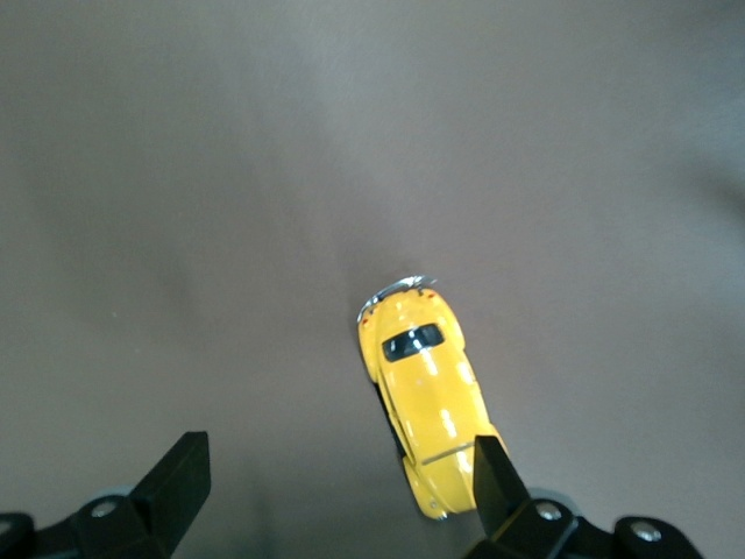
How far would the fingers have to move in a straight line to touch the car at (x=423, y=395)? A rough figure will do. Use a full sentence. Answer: The gap from the gripper tips to the car at (x=423, y=395) is around 5 cm.
